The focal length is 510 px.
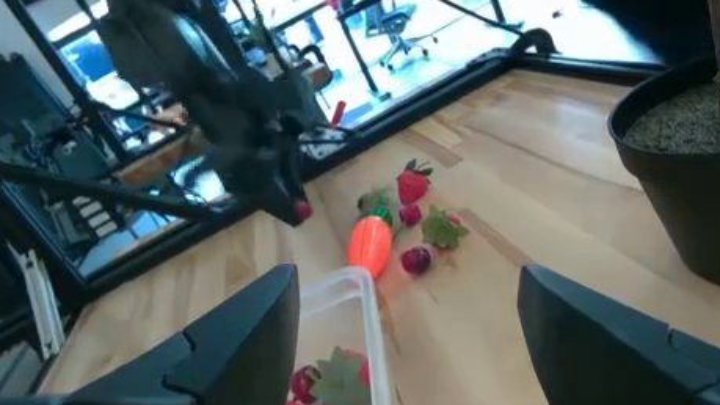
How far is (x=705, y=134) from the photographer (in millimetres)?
258

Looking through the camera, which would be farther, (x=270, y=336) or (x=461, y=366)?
(x=461, y=366)

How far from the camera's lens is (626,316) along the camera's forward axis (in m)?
0.079

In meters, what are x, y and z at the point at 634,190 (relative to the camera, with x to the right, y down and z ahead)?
(0.209, -0.009, 0.383)

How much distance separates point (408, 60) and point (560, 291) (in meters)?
3.740

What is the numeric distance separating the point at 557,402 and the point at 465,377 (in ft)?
0.750

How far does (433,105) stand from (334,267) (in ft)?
1.196

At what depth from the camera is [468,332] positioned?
13.27 inches

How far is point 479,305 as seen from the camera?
35.5cm

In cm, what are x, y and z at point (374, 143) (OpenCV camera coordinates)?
(2.1, -8.7, 75.9)

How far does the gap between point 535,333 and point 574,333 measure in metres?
0.015

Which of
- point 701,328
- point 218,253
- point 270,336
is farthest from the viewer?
point 218,253

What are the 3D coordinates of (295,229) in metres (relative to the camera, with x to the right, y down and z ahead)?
(-0.077, 0.033, 0.621)

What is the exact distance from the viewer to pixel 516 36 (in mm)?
781

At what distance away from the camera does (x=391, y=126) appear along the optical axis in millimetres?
760

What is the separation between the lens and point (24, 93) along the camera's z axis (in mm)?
2987

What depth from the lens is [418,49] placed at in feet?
11.989

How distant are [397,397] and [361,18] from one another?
3.535 metres

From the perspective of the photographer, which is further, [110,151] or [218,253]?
[110,151]

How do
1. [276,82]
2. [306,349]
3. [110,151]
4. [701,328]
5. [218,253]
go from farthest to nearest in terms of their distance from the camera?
[110,151]
[218,253]
[276,82]
[306,349]
[701,328]

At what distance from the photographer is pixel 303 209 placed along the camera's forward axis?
0.500 meters

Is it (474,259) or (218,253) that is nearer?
(474,259)

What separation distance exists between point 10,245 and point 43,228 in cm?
4.4
